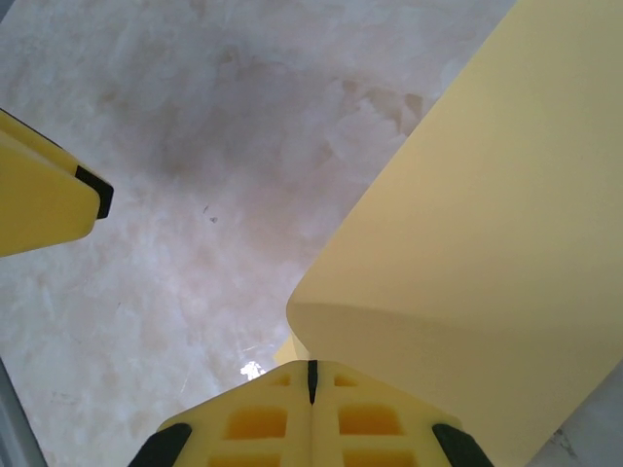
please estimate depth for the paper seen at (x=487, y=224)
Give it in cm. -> Depth: 14.5 centimeters.
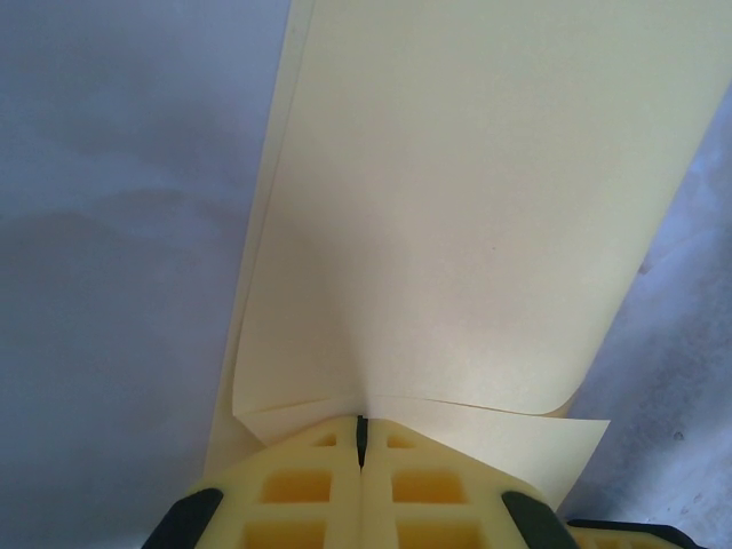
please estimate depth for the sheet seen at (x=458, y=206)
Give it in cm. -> Depth: 8.5 centimeters.
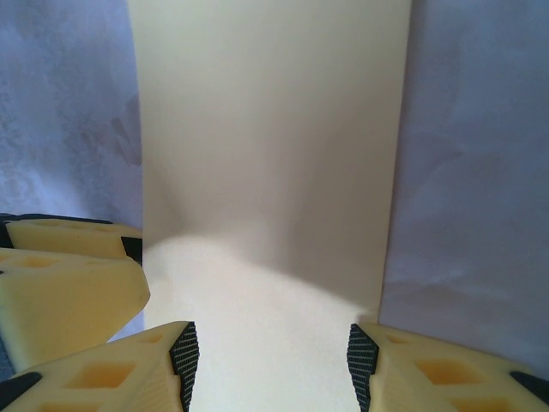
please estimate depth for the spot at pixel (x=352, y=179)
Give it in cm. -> Depth: 8.0 centimeters.
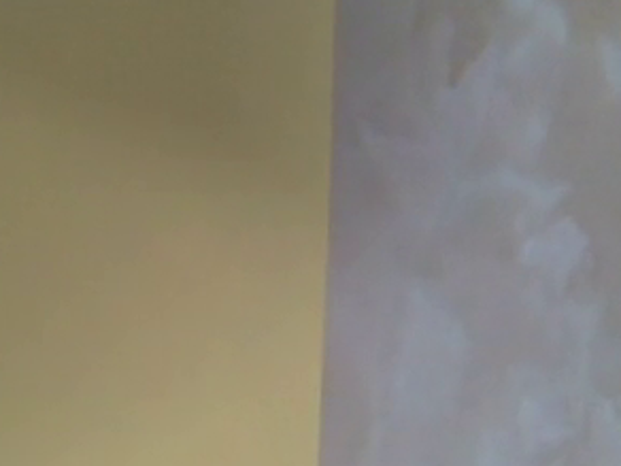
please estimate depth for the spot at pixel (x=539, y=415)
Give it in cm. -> Depth: 18.4 centimeters.
